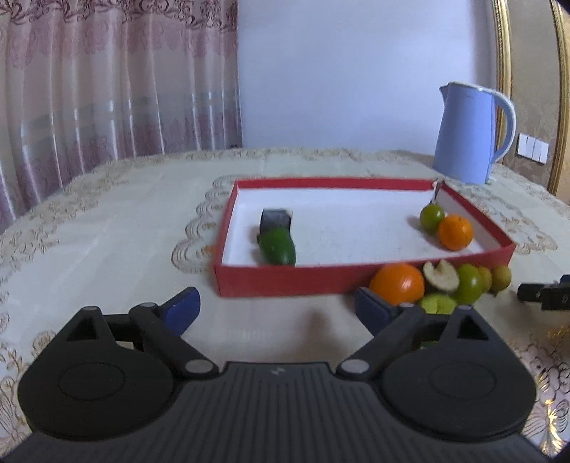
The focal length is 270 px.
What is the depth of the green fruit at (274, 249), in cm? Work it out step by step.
True span ≈ 2.8 cm
Edge pixels: (262, 254), (293, 243)
Span in pixels = √((293 - 262)² + (254 - 243)²) = 33 px
Distance from the camera = focal length × true span / span in pixels = 270 × 2.8 / 33 = 22.9 cm
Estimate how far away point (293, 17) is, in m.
0.96
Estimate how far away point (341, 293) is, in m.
0.21
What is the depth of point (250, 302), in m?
0.20
